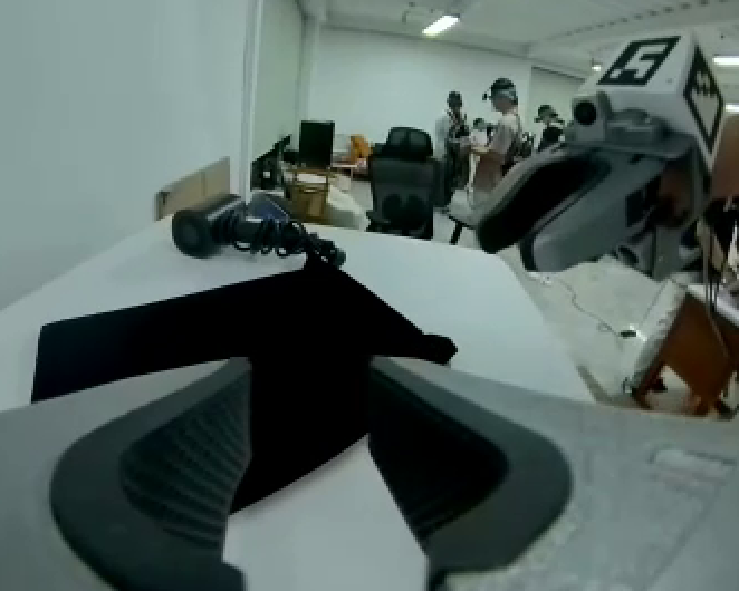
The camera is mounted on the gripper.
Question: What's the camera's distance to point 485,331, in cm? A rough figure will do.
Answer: 38cm

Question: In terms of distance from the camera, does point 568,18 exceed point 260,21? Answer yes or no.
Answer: Yes

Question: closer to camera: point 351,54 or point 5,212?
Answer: Point 5,212

